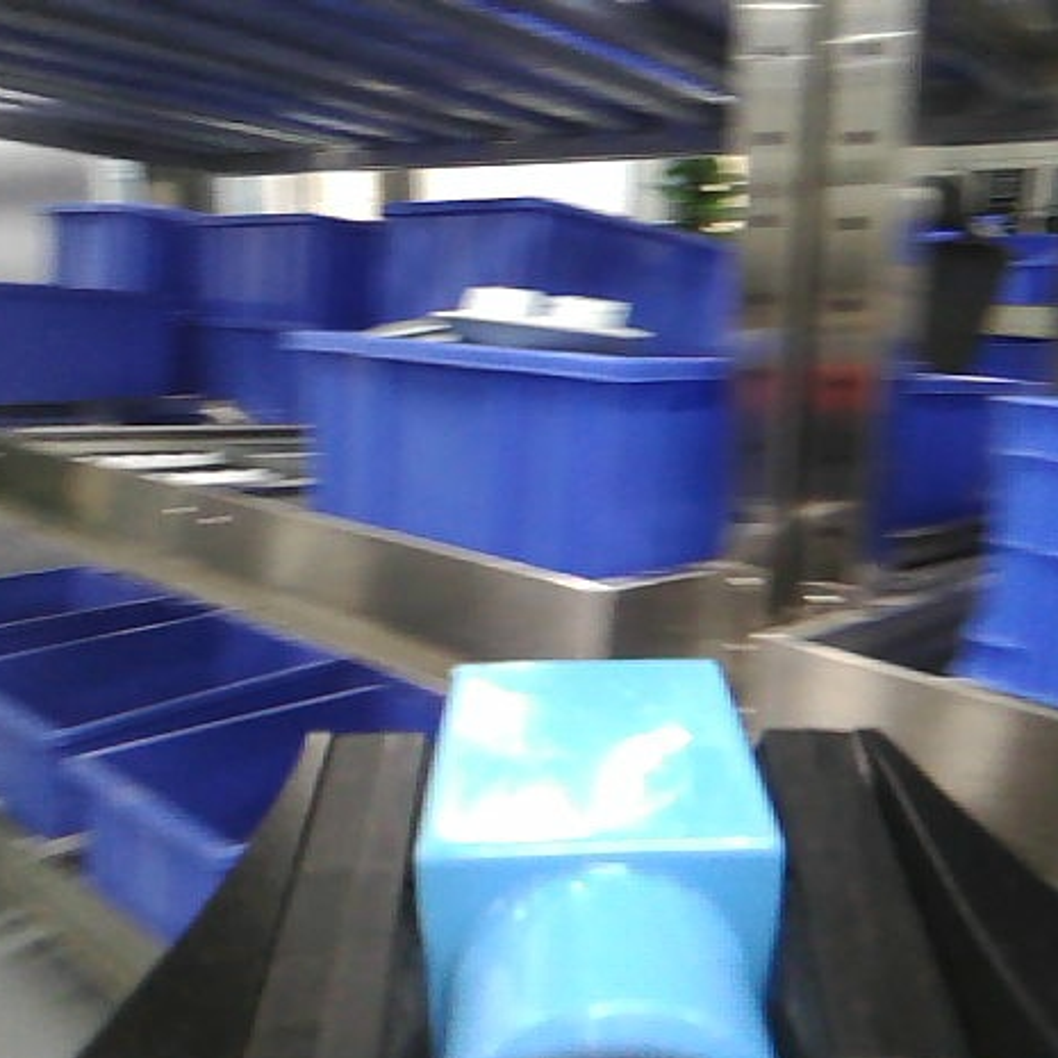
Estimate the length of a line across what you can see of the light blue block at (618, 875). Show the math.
Real span ~ 3.1 cm
Endpoints: (415, 875), (783, 875)
Span in pixels = 783 - 415 = 368 px
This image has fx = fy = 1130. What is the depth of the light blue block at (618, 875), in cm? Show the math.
Depth = focal length * real span / span in pixels = 1130 * 3.1 / 368 = 9.5 cm
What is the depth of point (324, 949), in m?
0.086
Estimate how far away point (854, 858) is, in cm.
10.0
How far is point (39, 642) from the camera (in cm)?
178.2
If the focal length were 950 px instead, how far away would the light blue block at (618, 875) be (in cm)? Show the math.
Depth = focal length * real span / span in pixels = 950 * 3.1 / 368 = 8.0 cm
